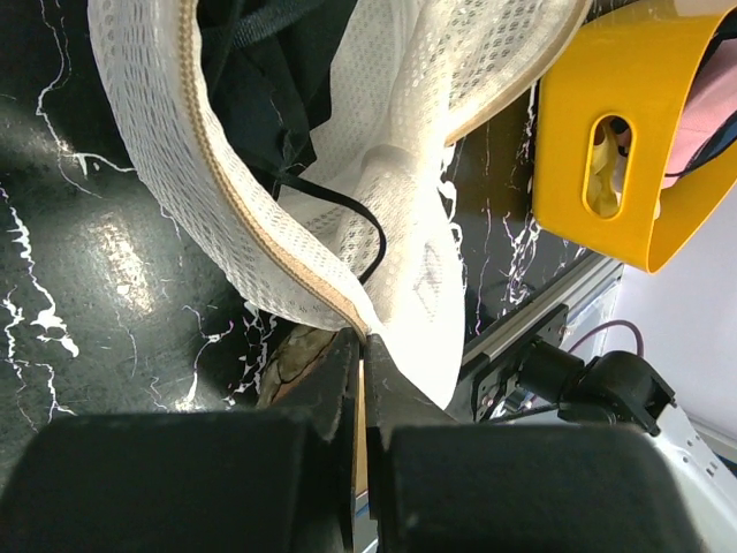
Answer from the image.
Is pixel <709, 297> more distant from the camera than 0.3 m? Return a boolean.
True
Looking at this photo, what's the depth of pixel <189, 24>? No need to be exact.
0.10 m.
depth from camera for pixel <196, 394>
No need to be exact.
0.25 m.
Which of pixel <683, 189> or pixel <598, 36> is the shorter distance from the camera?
Pixel <598, 36>.
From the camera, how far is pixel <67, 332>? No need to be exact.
0.20 m.
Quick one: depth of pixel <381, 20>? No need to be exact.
0.21 m.
